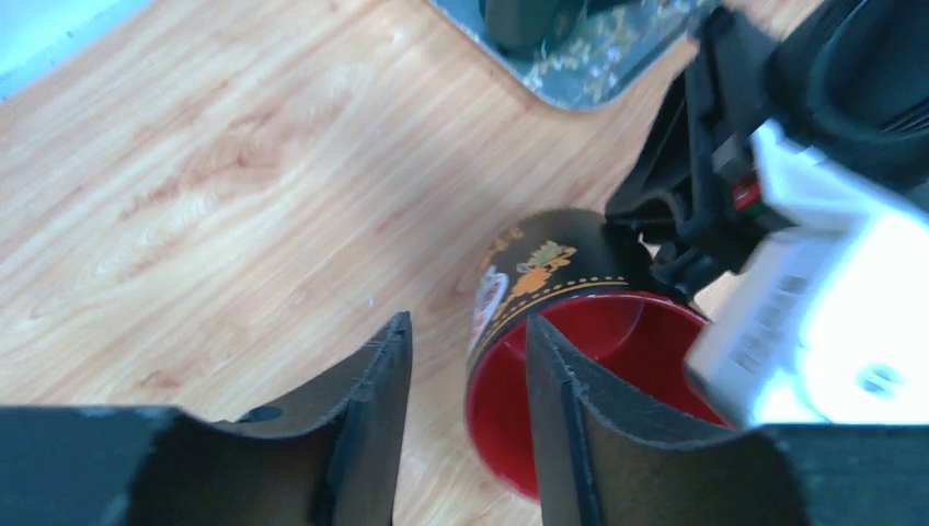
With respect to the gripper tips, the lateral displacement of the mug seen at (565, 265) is 3.8 cm to the right.
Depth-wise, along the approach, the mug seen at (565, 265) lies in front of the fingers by 3.7 cm.
